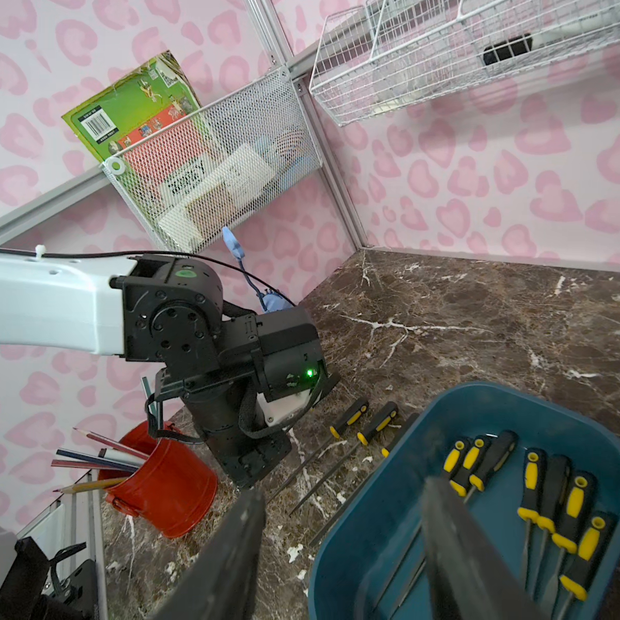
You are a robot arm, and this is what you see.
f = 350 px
**Question:** need to line the fingers up with the red cup @ <166, 494>, which way, left or right?
Options: left | right
**Answer:** left

**Question:** What side-to-side motion aligns the claw with the teal storage box @ <479, 407>?
Options: 0.144 metres left | 0.144 metres right
**Answer:** 0.144 metres right

**Question:** Give me the side offset to the black-and-yellow handle @ <359, 407>, measured from the fingertips.
Options: 0.027 metres left | 0.027 metres right
**Answer:** 0.027 metres right

**Question:** Approach-axis distance from fingertips to the red cup @ <166, 494>, please.
Options: 0.225 metres | 0.111 metres
**Answer:** 0.225 metres

**Question:** How far forward must the end effector still travel before its fingertips come level with the teal storage box @ <479, 407>?
Options: 0.125 metres | 0.072 metres | 0.217 metres
**Answer:** 0.217 metres

